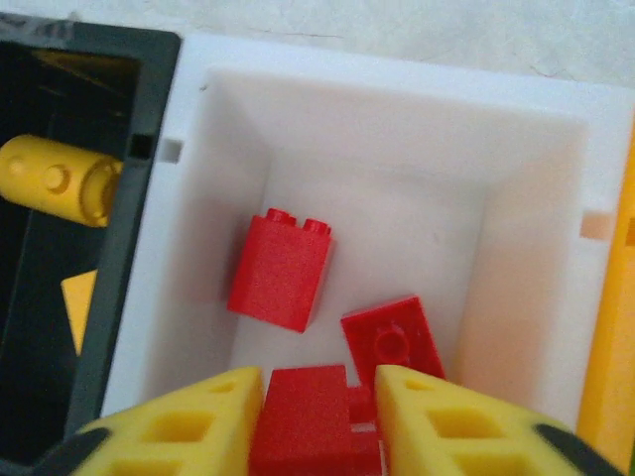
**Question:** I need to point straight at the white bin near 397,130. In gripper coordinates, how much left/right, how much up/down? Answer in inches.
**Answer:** 1.0 right and 1.9 up

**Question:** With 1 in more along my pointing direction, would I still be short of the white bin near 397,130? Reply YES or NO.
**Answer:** YES

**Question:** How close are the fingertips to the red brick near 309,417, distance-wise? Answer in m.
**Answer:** 0.009

